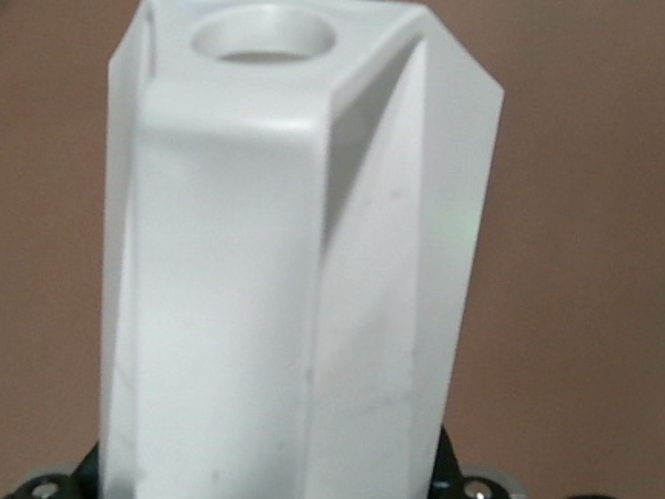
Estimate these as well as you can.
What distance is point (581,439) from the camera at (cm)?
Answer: About 62cm.
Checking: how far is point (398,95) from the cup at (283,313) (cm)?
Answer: About 4cm.
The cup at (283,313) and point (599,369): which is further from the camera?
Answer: Point (599,369).
